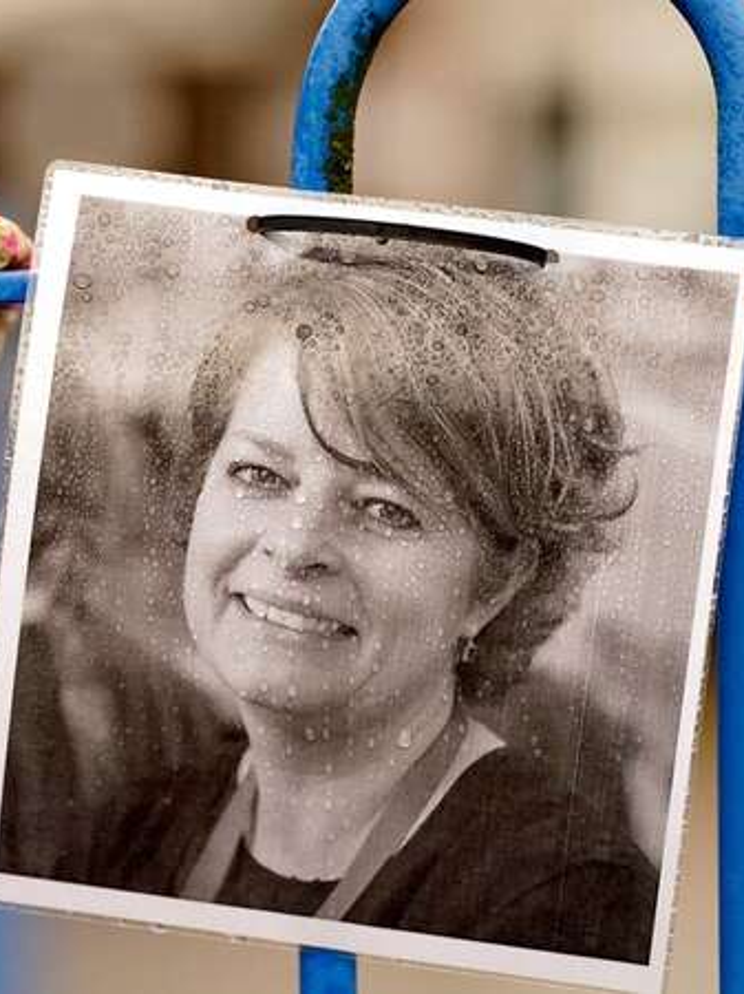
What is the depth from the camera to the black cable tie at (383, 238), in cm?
181.7
